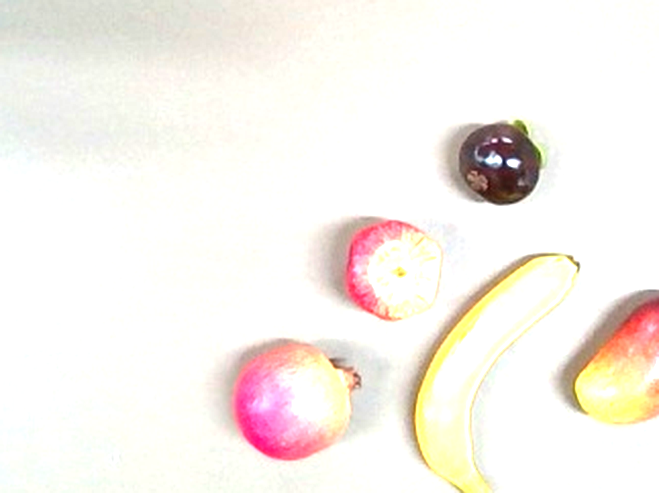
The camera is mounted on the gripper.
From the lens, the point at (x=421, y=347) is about 60.9 cm away.
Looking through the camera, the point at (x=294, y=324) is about 60.6 cm away.
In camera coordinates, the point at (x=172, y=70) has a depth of 60.0 cm.
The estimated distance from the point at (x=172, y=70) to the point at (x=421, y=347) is 28.3 cm.
